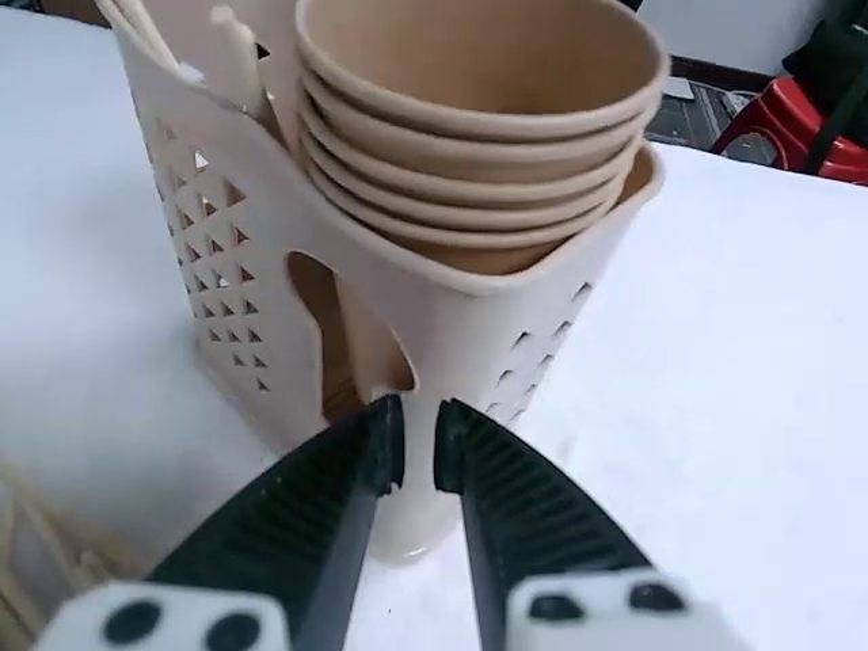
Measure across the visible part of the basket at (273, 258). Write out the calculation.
True span ≈ 13.9 cm
Opposite edges: (141, 127), (544, 370)
Span in pixels = √((544 − 141)² + (370 − 127)²) = 471 px
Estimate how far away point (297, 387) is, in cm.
20.1
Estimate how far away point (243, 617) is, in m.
0.073
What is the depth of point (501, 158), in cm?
10.1
